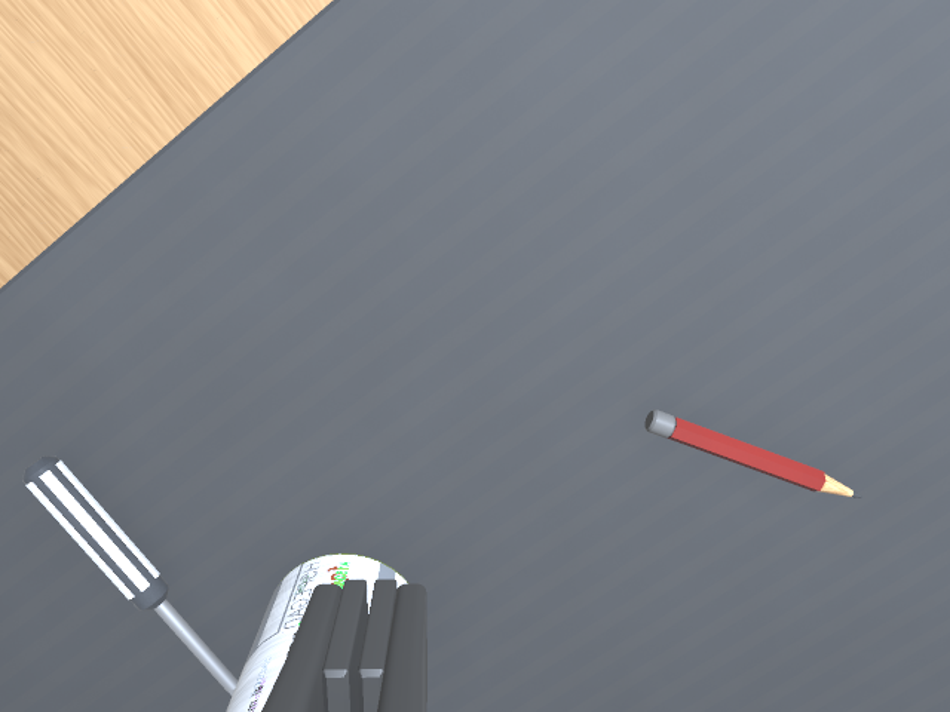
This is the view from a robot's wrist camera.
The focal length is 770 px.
Tell me which way, left or right, the TCP should go for the pencil. Tell me briefly. -> Right!
how far from the surface at x=800, y=74 are the gripper tips right now
Measure in cm. Tell me briefly. -> Around 25.8 cm to the surface at x=800, y=74.
wrist camera vertical offset from the gripper's centerline to the surface at x=946, y=255
Measure in cm. Tell me briefly. -> Around 0.5 cm up, I think.
How far must the end effector move forward until its tips are level with the pencil, in cm? Tell me briefly. -> 20.2 cm or so.
What forward advance puts the fingertips level with the screwdriver, in cm? Tell me briefly. -> About 19.7 cm.
